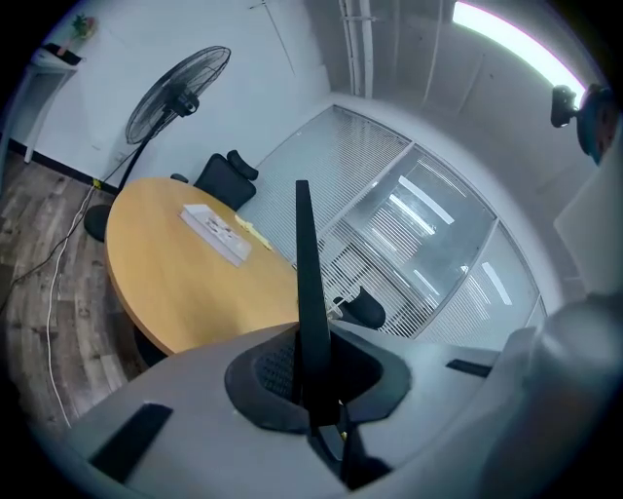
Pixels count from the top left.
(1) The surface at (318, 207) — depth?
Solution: 1.206 m
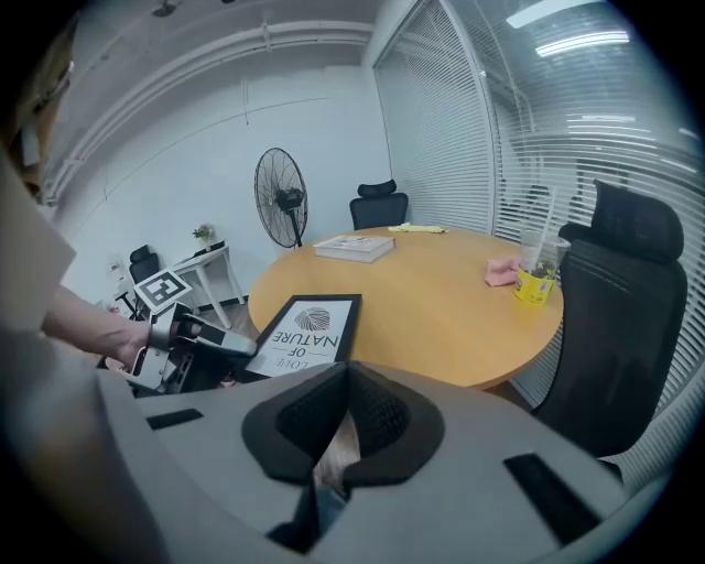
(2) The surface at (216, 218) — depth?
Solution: 1.503 m
